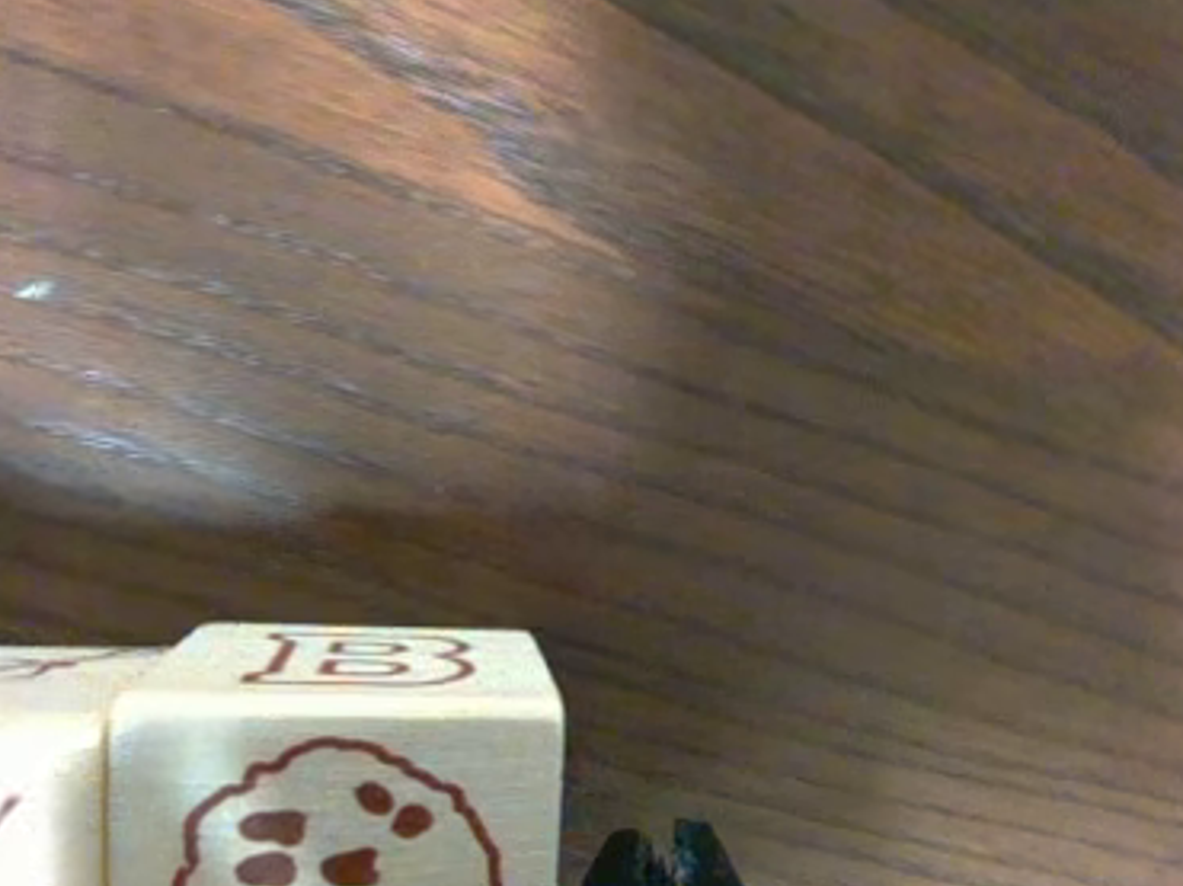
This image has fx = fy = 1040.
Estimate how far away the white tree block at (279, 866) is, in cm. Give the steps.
True size ~ 3.1 cm
Endpoints: (110, 866), (554, 866)
Apparent size = 554 - 110 = 444 px
Distance = focal length * true size / apparent size = 1040 * 3.1 / 444 = 7.3 cm
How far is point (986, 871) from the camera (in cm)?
11.4
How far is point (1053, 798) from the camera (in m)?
0.114
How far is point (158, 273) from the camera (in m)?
0.093
